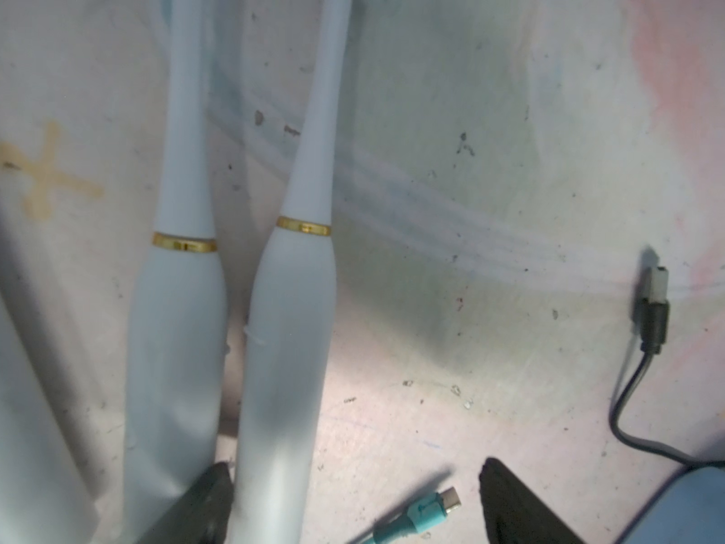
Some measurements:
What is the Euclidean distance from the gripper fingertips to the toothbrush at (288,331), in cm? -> 4.7
